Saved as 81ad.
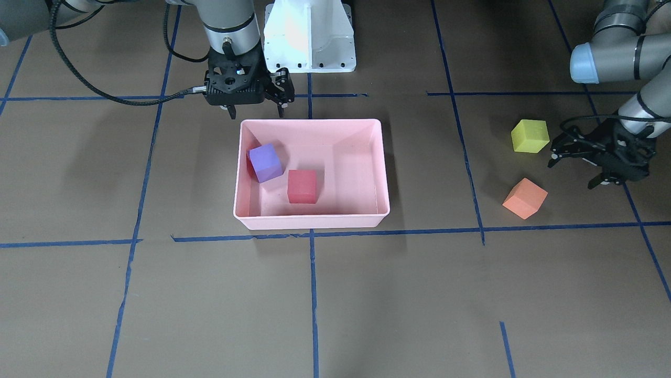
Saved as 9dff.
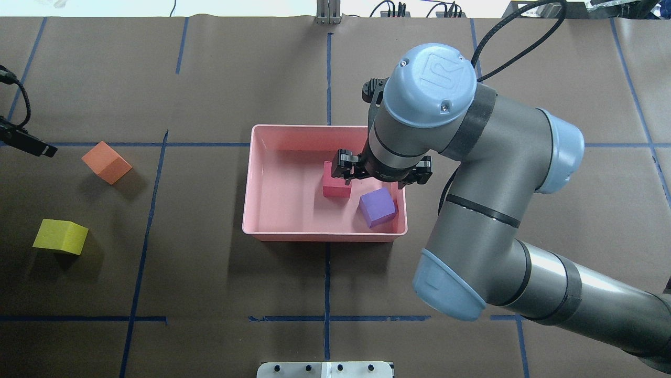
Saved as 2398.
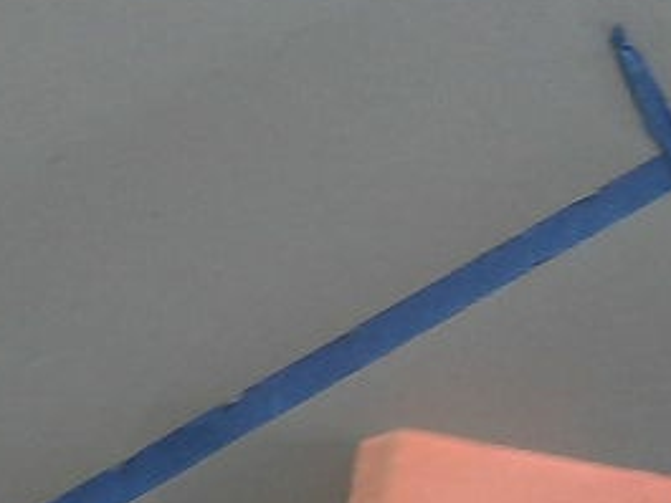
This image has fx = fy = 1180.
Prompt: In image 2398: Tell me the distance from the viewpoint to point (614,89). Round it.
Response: About 32 centimetres.

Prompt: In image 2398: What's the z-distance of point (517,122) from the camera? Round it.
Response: About 32 centimetres.

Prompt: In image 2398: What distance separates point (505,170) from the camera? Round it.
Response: About 31 centimetres.

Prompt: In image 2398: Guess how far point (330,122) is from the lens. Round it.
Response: About 31 centimetres.

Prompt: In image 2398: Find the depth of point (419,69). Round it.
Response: About 32 centimetres.

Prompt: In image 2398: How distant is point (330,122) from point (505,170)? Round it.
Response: About 5 centimetres.

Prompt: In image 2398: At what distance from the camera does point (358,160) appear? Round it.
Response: About 31 centimetres.

